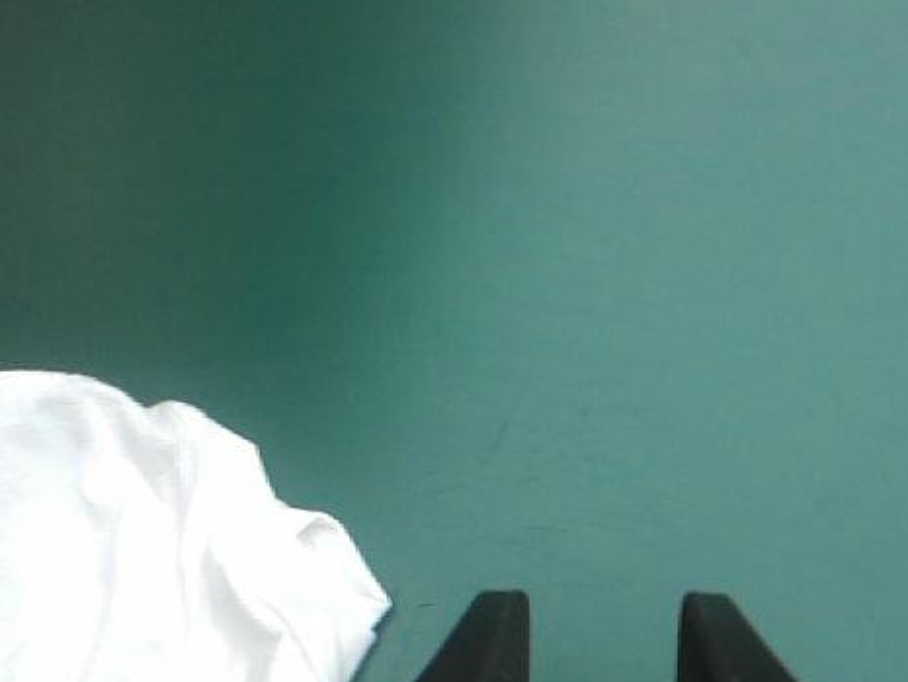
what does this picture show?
it shows some wrinkled white fabric on a green surface, with the tips of a dark gripper at the bottom.
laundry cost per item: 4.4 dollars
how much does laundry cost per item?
it costs 4.4 dollars per item.
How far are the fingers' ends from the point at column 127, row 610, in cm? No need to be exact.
33cm
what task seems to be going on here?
it looks like a gripper may be about to handle a piece of white cloth, though it isn't holding it yet.
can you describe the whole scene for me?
a crumpled piece of white fabric lies on a plain green surface, at the lower left of the view. two dark gripper fingertips poke in from the bottom edge. the left side of the surface is in shadow, and there are a few faint scratch-like marks on it.
